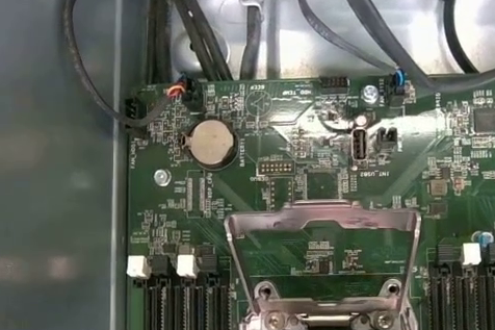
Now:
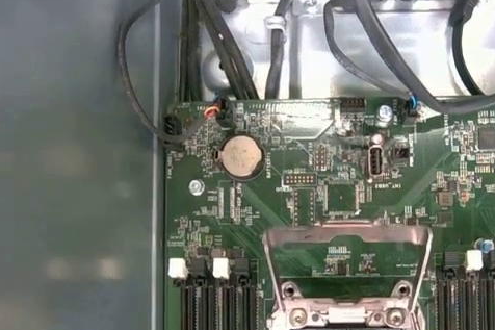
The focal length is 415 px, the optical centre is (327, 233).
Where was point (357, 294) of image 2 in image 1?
[341, 294]
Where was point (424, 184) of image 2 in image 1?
[415, 171]
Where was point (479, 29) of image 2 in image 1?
[474, 4]
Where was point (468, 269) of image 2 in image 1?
[465, 264]
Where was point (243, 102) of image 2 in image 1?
[215, 84]
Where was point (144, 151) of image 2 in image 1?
[103, 138]
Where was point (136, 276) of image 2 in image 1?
[90, 275]
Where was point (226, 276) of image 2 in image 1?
[192, 274]
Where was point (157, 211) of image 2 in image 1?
[118, 204]
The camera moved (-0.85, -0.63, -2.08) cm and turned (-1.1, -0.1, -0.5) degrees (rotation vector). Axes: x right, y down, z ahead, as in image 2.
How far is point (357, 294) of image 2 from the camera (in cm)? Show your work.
In image 1: (341, 294)
Lens distortion: small
Without the rotation = (341, 294) rotated by (1.1, 0.1, 0.5) degrees = (341, 286)
Shift in x = 341 - 357 = -16 px
Pixels from centre = 341 - 327 = 14 px
Depth = (focal length · move right - pixels from centre · move ahead) / shift = (415 · (-0.85) - 14 · (-2.08)) / (-16) = (-352.75 - (-29.12)) / (-16) = -323.63 / (-16) = 20.2 cm
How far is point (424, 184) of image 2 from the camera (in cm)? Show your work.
In image 1: (415, 171)
Lens distortion: small
Without the rotation = (415, 171) rotated by (1.1, 0.1, 0.5) degrees = (417, 164)
Shift in y = 164 - 184 = -20 px
Pixels from centre = 164 - 233 = -69 px
Depth = (focal length · move down - pixels from centre · move ahead) / shift = (415 · (-0.63) - (-69) · (-2.08)) / (-20) = (-261.45 - 143.52) / (-20) = -404.97 / (-20) = 20.2 cm
